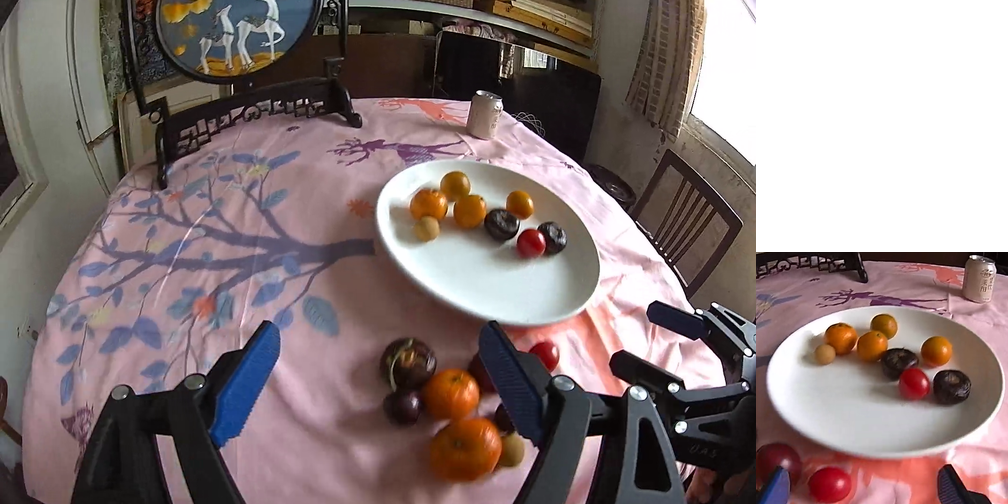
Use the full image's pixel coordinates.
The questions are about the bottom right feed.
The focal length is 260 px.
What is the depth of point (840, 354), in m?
0.316
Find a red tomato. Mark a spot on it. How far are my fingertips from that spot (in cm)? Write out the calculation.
Where the fingertips would meet: at (866, 474), depth ≈ 12.9 cm
Red tomato: at (914, 383), depth ≈ 24.5 cm
Ahead = object depth − fingertip depth = 24.5 − 12.9 = 11.6 cm
Right of the fingertips ≈ 4.6 cm
Down from the fingertips ≈ -5.5 cm
Straight-line distance = √(ahead² + right² + down²) = √(11.6² + 4.6² + (-5.5)²) = 13.6 cm
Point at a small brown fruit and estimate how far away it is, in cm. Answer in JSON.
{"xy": [824, 353], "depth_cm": 29.8}
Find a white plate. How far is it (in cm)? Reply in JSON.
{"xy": [860, 418], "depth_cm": 24.9}
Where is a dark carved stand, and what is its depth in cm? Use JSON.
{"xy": [780, 253], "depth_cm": 52.3}
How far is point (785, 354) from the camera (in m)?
0.292
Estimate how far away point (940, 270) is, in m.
0.617
